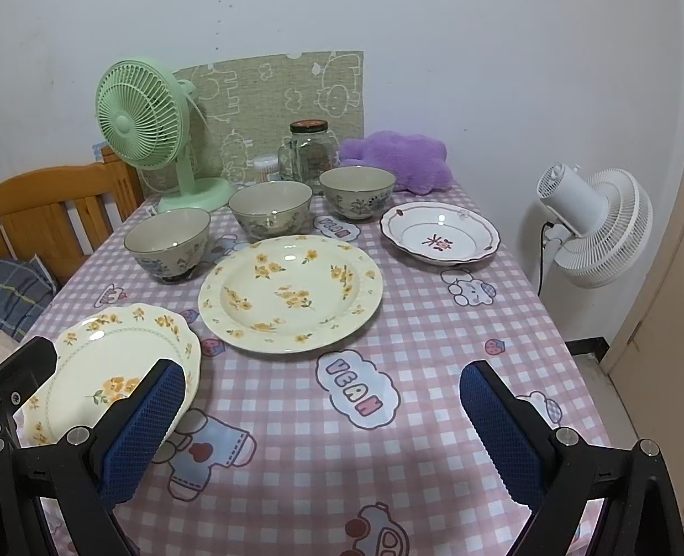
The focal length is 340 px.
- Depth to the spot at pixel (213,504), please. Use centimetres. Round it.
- It's about 20cm away.
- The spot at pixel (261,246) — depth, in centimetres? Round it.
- That's 44cm.
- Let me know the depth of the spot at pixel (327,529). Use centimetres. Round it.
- Estimated at 19cm.
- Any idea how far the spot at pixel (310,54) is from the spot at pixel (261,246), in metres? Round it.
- That's roughly 0.43m.
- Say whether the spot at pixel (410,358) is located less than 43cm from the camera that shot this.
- yes
